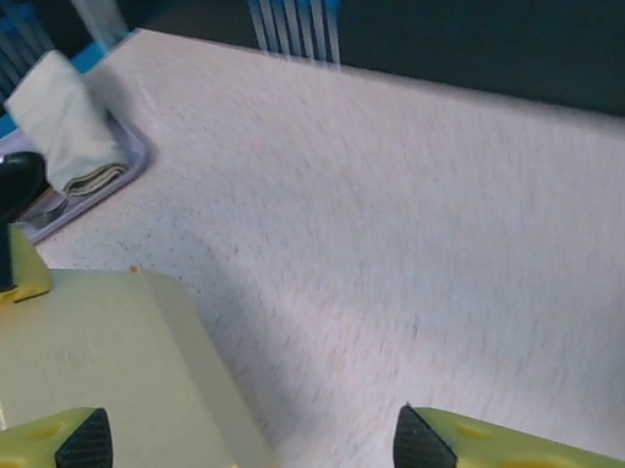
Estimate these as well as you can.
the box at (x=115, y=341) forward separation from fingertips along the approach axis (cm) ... 14.8
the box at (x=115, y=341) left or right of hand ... left
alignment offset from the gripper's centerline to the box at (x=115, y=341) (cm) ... left 7.5, down 8.9
